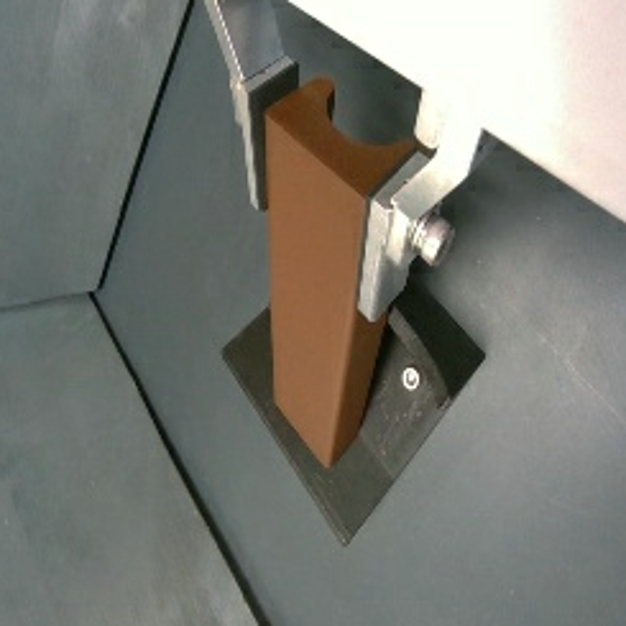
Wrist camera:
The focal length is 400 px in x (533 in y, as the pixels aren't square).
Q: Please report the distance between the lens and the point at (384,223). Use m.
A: 0.107
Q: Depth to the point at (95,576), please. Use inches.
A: 12.3
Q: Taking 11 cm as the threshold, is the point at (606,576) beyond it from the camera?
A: yep
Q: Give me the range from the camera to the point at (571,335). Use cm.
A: 19.1
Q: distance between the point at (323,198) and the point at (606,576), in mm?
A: 192
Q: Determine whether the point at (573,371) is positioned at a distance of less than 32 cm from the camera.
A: yep
